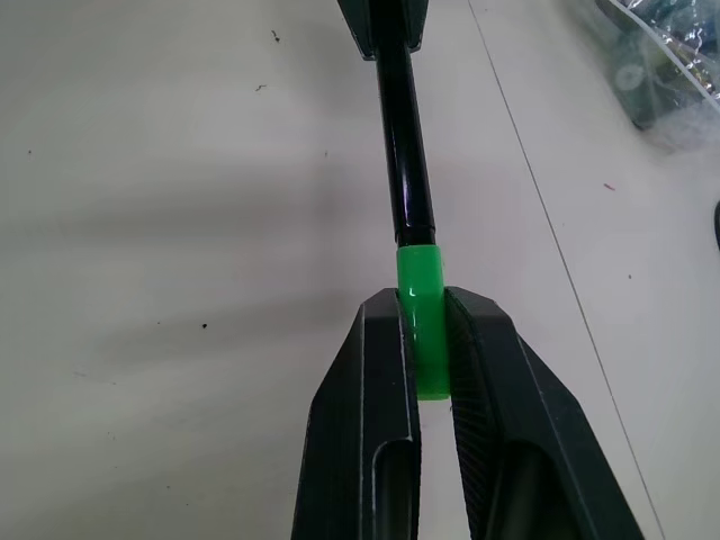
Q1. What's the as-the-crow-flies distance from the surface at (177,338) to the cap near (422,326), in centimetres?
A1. They're about 10.8 centimetres apart.

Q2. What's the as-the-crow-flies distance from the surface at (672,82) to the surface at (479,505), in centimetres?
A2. They're about 40.1 centimetres apart.

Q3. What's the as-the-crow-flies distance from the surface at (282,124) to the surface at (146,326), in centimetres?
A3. They're about 10.9 centimetres apart.

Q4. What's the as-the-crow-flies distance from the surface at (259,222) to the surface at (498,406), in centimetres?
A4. They're about 14.7 centimetres apart.

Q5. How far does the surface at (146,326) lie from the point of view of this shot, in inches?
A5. 6.3 inches.

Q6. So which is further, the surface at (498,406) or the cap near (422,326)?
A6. That's the cap near (422,326).

